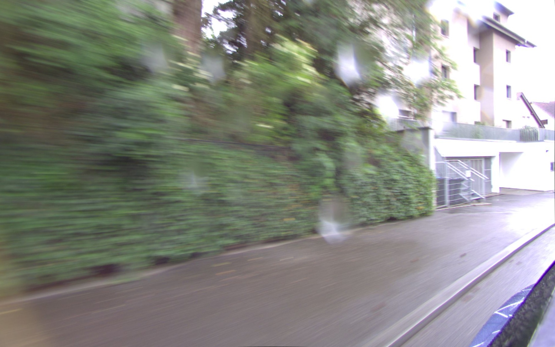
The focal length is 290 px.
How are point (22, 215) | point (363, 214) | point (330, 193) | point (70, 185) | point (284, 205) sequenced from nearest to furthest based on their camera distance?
point (22, 215), point (70, 185), point (284, 205), point (330, 193), point (363, 214)

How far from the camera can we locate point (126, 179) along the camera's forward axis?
141 inches

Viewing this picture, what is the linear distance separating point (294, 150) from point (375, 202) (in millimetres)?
2677

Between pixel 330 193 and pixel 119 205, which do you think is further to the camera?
pixel 330 193

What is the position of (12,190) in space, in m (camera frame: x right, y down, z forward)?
(-2.63, 0.20, 2.89)

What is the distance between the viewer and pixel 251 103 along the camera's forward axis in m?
4.71

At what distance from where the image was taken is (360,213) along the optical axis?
21.8ft

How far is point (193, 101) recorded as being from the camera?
6403 mm

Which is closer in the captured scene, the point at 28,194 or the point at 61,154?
the point at 28,194

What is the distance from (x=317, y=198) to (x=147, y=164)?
3515 mm

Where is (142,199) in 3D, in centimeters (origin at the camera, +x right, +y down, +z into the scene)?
(-169, 36, 370)

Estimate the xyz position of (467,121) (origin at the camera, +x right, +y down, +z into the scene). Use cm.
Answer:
(1194, -287, 1766)

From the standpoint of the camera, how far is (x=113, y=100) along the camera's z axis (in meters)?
3.49

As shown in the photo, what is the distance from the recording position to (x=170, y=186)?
3841 millimetres

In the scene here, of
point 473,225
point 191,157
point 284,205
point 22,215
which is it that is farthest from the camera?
point 473,225

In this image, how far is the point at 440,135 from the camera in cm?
1541

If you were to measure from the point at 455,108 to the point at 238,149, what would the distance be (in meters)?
18.7

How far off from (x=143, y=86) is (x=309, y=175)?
3714 millimetres

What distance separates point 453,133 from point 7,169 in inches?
708

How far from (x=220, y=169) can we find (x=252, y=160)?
0.78m

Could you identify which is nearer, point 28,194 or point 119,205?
point 28,194

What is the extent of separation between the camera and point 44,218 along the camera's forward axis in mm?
2941

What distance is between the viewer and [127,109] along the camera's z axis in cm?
334
